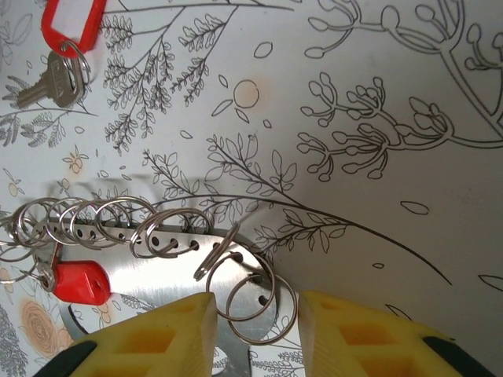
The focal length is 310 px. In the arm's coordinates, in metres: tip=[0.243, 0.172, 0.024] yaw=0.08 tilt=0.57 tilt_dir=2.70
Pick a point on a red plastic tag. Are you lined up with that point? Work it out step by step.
Red plastic tag: at (82, 283)
Spot straight below the gripper: (274, 287)
Gap right in the image ≈ -0.100 m
Gap up in the image ≈ -0.019 m
Image right, in the arm's axes = (cos(yaw), sin(yaw)) = (cos(0.08), sin(0.08)) = (0.997, 0.080)
Image up, in the arm's axes = (-sin(yaw), cos(yaw)) = (-0.080, 0.997)
Move = gap right * image right + gap up * image up = -0.100 * (0.997, 0.080) + (-0.019) * (-0.080, 0.997) = (-0.098, -0.027) m
Goal = tip + move = (0.243, 0.172) + (-0.098, -0.027) = (0.145, 0.145) m
Distance to move = sqrt((-0.098)^2 + (-0.027)^2) = 0.102 m
Lined up (within 0.02 m)? 0.102 >= 0.02, so no
